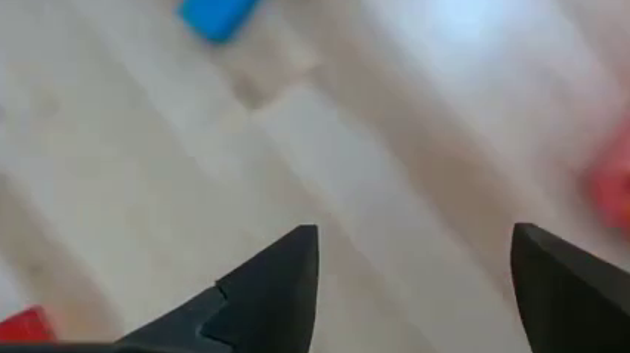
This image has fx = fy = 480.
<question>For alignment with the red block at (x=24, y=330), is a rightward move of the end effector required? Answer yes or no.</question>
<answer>No.</answer>
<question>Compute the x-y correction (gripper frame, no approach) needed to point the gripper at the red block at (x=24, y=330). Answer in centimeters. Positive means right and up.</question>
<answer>-20.5, -12.7</answer>
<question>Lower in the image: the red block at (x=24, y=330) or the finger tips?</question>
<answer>The red block at (x=24, y=330).</answer>
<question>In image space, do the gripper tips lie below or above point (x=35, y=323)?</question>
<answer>Above.</answer>
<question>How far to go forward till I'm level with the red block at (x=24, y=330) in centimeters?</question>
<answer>12.2</answer>
